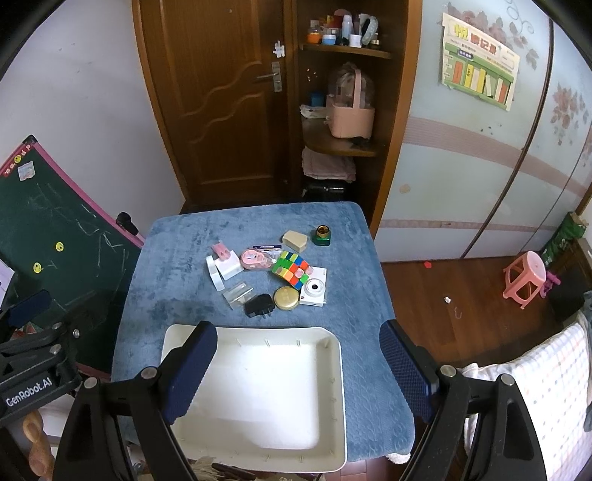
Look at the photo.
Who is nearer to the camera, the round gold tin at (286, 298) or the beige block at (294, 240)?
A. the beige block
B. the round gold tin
B. the round gold tin
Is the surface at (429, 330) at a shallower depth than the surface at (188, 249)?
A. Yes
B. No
B. No
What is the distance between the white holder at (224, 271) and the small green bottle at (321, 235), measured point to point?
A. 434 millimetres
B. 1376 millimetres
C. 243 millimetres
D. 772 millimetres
C. 243 millimetres
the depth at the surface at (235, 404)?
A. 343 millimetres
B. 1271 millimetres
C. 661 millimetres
A. 343 millimetres
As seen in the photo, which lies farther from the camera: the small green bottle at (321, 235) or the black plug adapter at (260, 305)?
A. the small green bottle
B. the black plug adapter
A. the small green bottle
